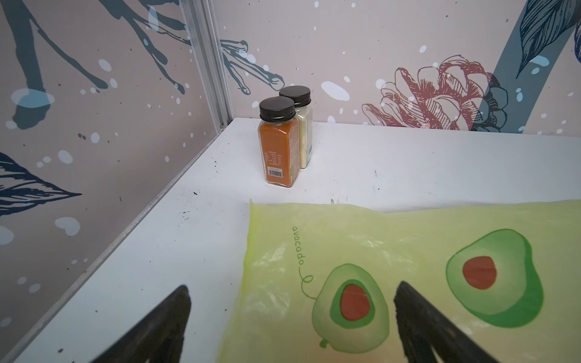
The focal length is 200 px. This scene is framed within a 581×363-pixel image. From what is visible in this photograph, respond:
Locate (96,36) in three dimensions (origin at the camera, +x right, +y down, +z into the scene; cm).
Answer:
(-23.7, -16.3, 25.0)

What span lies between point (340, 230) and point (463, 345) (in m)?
0.172

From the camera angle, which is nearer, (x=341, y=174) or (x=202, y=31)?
(x=341, y=174)

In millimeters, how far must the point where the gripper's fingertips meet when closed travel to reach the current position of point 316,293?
104

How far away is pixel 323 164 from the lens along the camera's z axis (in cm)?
32.7

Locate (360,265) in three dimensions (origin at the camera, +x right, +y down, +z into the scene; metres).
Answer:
(0.071, 0.082, 0.203)

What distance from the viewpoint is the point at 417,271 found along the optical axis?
0.640 ft

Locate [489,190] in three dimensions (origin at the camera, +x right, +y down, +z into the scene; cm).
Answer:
(26.3, 1.6, 26.8)

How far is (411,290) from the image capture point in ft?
0.280

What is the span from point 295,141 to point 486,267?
0.752ft

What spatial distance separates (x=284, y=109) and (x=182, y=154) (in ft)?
0.893

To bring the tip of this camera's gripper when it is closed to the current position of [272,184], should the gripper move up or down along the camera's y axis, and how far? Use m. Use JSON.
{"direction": "up", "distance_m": 0.041}

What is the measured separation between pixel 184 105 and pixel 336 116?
12.60 inches

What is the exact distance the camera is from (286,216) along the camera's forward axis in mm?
253

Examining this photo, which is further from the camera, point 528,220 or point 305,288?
point 528,220

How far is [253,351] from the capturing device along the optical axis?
155 mm

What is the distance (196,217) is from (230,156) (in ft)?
0.415

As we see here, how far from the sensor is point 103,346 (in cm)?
16.3

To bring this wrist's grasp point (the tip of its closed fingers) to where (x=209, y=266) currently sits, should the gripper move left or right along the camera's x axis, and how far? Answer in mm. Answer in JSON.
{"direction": "left", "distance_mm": 82}

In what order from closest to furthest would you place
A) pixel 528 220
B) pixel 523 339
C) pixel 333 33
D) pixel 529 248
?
1. pixel 523 339
2. pixel 529 248
3. pixel 528 220
4. pixel 333 33

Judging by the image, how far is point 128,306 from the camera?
0.184 meters

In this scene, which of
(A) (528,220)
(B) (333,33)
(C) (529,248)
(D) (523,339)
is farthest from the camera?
(B) (333,33)

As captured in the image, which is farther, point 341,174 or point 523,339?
point 341,174

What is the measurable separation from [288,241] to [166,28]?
0.385 m

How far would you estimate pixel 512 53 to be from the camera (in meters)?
0.351

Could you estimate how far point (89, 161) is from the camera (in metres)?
0.255

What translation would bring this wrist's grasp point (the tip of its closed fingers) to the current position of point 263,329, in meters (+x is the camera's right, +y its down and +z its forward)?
(-0.021, 0.065, 0.070)
